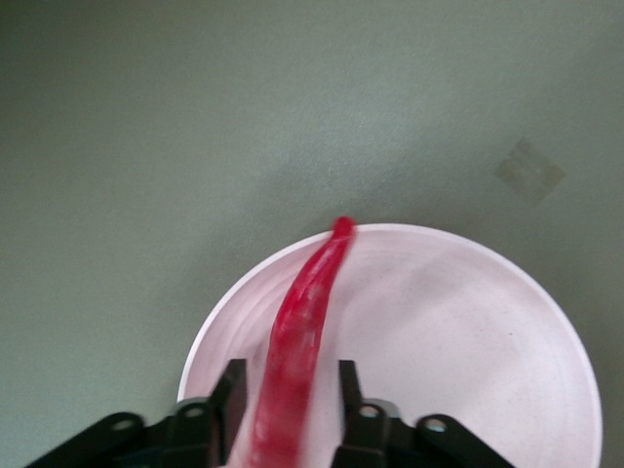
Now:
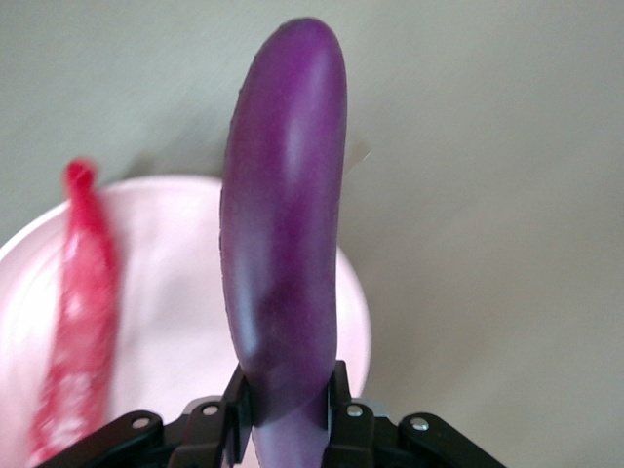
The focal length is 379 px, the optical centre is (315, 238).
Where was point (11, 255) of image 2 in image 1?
[225, 307]
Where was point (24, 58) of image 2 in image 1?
[230, 133]
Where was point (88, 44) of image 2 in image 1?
[278, 110]
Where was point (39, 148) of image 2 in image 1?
[240, 208]
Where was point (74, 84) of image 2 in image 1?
[268, 147]
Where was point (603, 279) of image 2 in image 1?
out of view
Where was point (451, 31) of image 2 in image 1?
out of view
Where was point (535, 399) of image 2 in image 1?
out of view
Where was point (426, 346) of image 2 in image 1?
out of view
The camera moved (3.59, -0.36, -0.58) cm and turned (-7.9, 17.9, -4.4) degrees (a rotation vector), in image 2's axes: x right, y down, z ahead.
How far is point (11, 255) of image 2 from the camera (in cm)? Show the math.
Match in image 1: (225, 307)
Lens distortion: small
Without the rotation = (225, 307) rotated by (7.9, -17.9, 4.4) degrees = (84, 247)
Disparity in x = 84 − 11 = 73 px
Pixels from centre = 84 − 315 = -231 px
Depth = (focal length × move right − pixels from centre × move ahead) ÷ disparity = (379 × 3.59 − (-231) × (-0.58)) ÷ 73 = (1360.61 − 133.98) ÷ 73 = 1226.63 ÷ 73 = 16.8 cm
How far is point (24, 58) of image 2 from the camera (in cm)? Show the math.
Match in image 1: (230, 133)
Lens distortion: small
Without the rotation = (230, 133) rotated by (7.9, -17.9, 4.4) degrees = (95, 42)
Disparity in x = 95 − 24 = 71 px
Pixels from centre = 95 − 315 = -220 px
Depth = (focal length × move right − pixels from centre × move ahead) ÷ disparity = (379 × 3.59 − (-220) × (-0.58)) ÷ 71 = (1360.61 − 127.6) ÷ 71 = 1233.01 ÷ 71 = 17.4 cm
